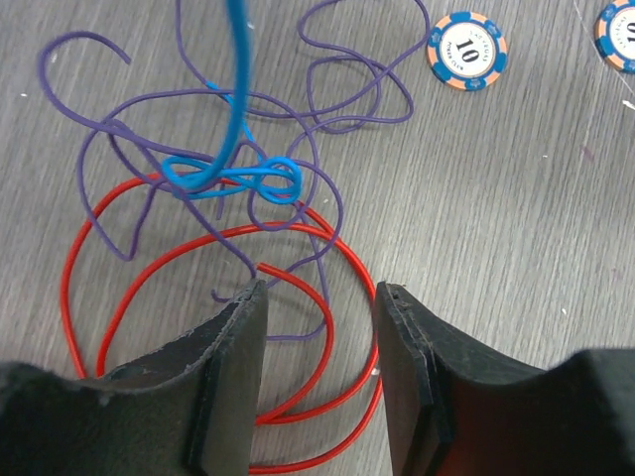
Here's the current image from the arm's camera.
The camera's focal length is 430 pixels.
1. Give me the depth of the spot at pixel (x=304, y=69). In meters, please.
roughly 0.206 m
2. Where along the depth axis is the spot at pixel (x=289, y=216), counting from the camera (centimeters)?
roughly 20.1 cm
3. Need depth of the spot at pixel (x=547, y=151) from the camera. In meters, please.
roughly 0.208 m
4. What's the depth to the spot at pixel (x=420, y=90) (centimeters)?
roughly 20.8 cm
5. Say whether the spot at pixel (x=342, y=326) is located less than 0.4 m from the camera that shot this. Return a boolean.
true
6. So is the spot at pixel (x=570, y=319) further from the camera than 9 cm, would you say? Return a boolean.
true
